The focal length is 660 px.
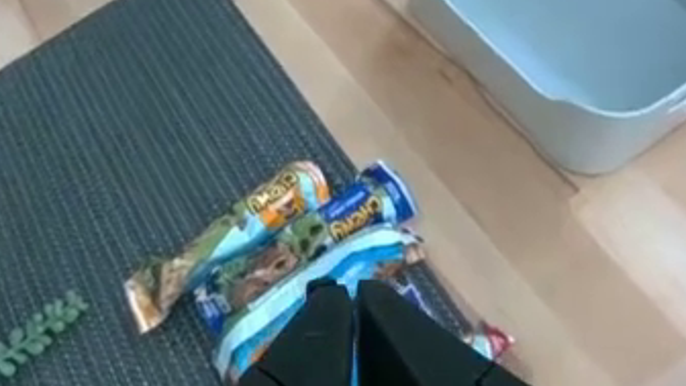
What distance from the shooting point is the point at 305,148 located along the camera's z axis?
0.41m

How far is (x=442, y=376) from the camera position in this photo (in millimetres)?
73

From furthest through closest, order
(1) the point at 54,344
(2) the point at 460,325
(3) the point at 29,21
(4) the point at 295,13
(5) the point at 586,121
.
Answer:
(3) the point at 29,21 > (4) the point at 295,13 > (1) the point at 54,344 > (2) the point at 460,325 > (5) the point at 586,121

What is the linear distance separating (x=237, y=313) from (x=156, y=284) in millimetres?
52

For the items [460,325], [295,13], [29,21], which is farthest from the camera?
[29,21]

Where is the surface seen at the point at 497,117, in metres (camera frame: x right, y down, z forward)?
(0.091, -0.045, 0.403)

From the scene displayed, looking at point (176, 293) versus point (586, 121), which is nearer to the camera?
point (586, 121)

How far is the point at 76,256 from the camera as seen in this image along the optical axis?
1.335 feet

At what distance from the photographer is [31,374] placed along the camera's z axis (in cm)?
37.8

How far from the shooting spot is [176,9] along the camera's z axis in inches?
18.89

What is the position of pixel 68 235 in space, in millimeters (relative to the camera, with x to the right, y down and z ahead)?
(-176, 27, 414)

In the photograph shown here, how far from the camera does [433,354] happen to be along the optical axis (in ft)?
0.26

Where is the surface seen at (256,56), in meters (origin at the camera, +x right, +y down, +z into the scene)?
(-0.060, -0.093, 0.450)

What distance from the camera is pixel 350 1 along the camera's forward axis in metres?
0.46

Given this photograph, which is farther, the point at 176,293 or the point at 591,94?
the point at 591,94

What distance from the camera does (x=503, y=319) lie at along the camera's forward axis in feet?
1.16

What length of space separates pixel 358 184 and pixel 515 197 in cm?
8.9

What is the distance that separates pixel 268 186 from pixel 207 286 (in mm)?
67

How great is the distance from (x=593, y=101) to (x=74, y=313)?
0.33 metres

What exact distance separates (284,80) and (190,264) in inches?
5.62

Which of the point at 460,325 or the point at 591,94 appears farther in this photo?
the point at 591,94

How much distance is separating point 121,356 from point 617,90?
326mm

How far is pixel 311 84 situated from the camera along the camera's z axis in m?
0.43
